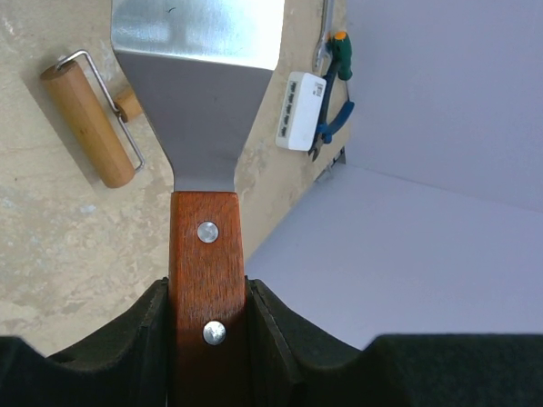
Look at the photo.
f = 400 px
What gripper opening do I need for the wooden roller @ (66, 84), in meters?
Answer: 0.028 m
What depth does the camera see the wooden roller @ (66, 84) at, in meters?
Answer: 0.275 m
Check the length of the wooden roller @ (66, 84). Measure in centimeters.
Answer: 10.6 cm
